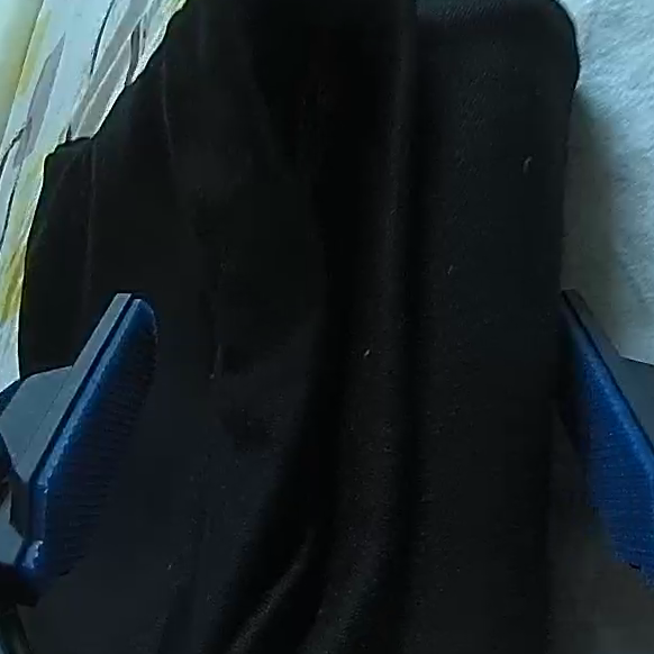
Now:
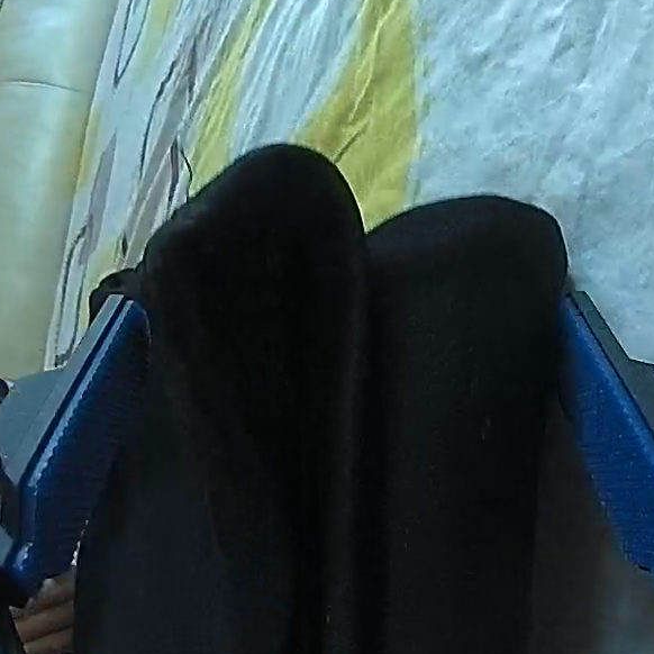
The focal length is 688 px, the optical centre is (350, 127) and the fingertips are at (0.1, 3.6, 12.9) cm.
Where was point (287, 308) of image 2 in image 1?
[336, 50]
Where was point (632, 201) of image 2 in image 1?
[642, 14]
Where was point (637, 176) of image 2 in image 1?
out of view
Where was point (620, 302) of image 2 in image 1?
[631, 101]
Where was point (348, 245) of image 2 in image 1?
out of view
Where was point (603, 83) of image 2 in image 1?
out of view
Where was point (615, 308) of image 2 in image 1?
[626, 106]
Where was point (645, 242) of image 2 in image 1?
out of view
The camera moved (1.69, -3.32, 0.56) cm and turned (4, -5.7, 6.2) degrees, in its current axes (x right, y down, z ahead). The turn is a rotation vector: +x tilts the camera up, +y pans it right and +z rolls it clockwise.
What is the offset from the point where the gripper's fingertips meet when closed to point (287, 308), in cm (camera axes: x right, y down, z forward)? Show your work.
In image 1: (336, 50)
Lens distortion: small
With the camera's turn undone = (336, 50) rotated by (-4, 5.7, -6.2) degrees = (399, 96)
Disparity in y = 96 − 308 = -212 px
Pixels from centre = 96 − 127 = -31 px
Depth = (focal length × move down − pixels from centre × move ahead) ÷ disparity = (688 × (-3.32) − (-31) × 0.56) ÷ (-212) = (-2284.16 − (-17.36)) ÷ (-212) = -2266.8 ÷ (-212) = 10.7 cm
Right of the camera = (x − centre x) × depth ÷ focal length = (287 − 350) × 10.7 ÷ 688 = -1.0 cm
Down from the camera = (y − centre y) × depth ÷ focal length = (308 − 127) × 10.7 ÷ 688 = 2.8 cm
From the fingertips = (right, down, depth) − fingertips = (-1.0, 2.8, 10.7) − (0.1, 3.6, 12.9) = (-1.1, -0.8, -2.2) cm
If I closed now, would that point be between the fingertips? maybe
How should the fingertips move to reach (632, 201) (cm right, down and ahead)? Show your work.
In image 1: (642, 14)
Lens distortion: too large to triangulate
Depth by eye ≈ 11.4 cm
Right of the camera ≈ 5.0 cm
Down from the camera ≈ 1.3 cm
From the fingertips = (right, down, depth) − fingertips = (5.0, 1.3, 11.4) − (0.1, 3.6, 12.9) = (4.9, -2.3, -1.5) cm
If I closed now, would that point be between the fingertips? no
